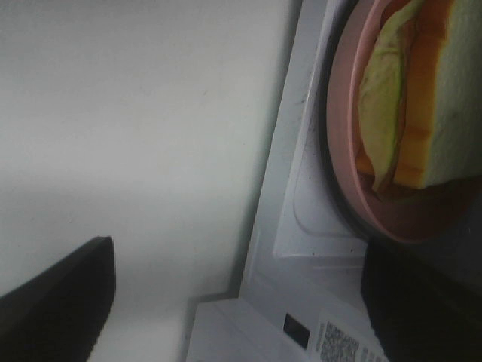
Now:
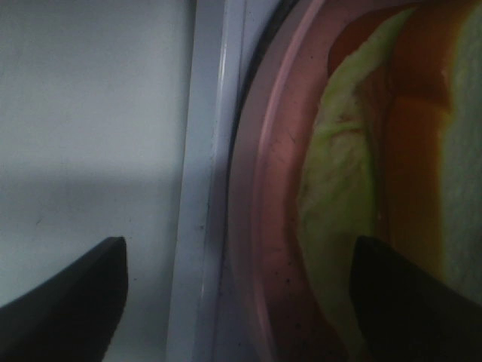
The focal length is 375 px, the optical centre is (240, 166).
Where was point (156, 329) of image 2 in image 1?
[254, 177]
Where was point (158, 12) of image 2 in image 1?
out of view
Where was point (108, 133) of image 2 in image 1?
[247, 45]
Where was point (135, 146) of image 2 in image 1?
[259, 57]
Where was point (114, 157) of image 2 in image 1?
[248, 61]
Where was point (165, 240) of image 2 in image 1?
[266, 121]
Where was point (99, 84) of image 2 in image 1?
[247, 14]
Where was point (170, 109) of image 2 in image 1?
[280, 38]
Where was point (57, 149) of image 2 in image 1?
[222, 49]
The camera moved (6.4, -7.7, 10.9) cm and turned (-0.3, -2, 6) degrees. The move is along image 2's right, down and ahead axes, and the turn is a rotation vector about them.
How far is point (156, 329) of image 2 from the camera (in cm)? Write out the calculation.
In image 1: (254, 177)
Lens distortion: small
Corrected for the turn = (254, 177) rotated by (0.3, 2, -6) degrees = (268, 173)
Shift in y = 173 - 329 = -156 px
Pixels from centre = 173 - 166 = 7 px
Depth = (focal length * move down - pixels from centre * move ahead) / shift = (375 * (-7.7) - 7 * 10.9) / (-156) = (-2887.5 - 76.3) / (-156) = -2963.8 / (-156) = 19.0 cm
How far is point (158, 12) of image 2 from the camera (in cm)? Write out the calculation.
In image 1: out of view, so can't triangulate
Estimated depth ≈ 17.4 cm
